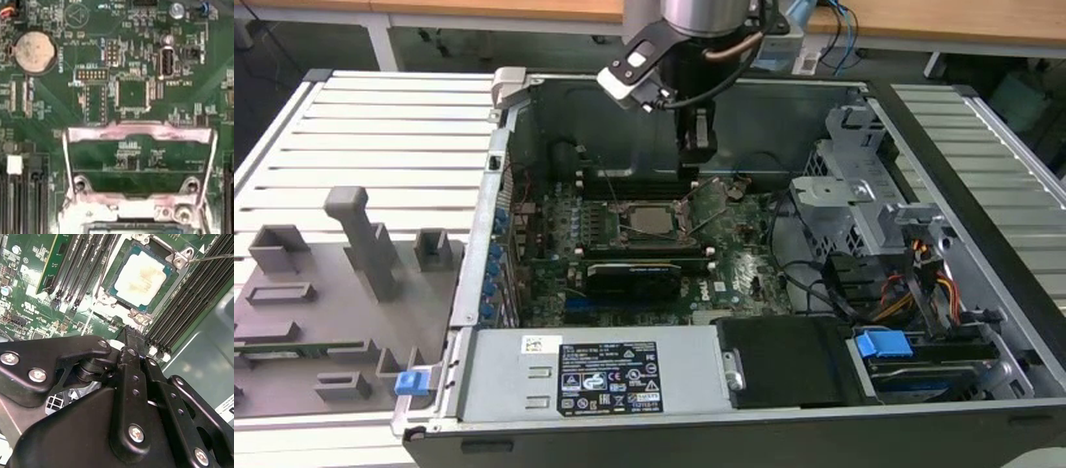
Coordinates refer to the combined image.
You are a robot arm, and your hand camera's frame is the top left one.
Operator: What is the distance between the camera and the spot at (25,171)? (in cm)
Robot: Depth: 23 centimeters.
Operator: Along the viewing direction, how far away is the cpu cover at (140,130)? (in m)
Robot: That's 0.23 meters.
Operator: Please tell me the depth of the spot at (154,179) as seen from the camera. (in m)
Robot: Close to 0.24 meters.
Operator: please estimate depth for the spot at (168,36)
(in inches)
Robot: Approximately 9 inches.
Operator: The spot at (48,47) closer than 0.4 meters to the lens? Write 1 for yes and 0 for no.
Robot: 1
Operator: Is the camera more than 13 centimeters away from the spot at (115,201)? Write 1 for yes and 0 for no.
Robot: 1
